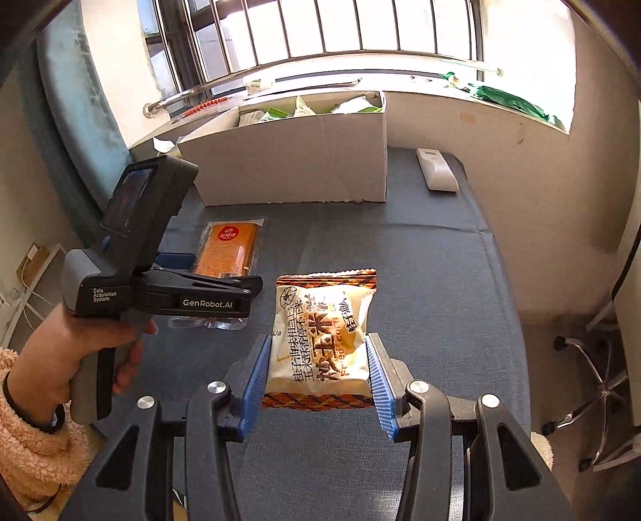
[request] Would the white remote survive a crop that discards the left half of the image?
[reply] Yes
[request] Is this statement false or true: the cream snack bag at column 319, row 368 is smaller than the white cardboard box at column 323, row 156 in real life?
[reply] True
